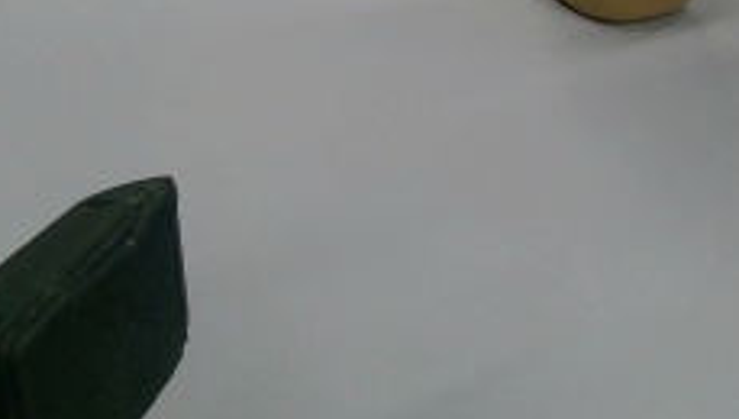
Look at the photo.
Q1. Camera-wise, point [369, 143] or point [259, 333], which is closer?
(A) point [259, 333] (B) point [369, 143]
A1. A

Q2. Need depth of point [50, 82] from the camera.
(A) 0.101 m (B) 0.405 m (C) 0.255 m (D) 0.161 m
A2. C

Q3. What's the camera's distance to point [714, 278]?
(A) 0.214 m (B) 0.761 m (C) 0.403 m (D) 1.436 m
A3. A

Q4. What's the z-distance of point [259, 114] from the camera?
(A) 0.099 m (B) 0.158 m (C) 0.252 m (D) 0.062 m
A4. C

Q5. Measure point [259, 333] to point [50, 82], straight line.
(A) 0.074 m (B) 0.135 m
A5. B

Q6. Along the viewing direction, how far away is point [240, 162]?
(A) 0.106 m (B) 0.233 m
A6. B

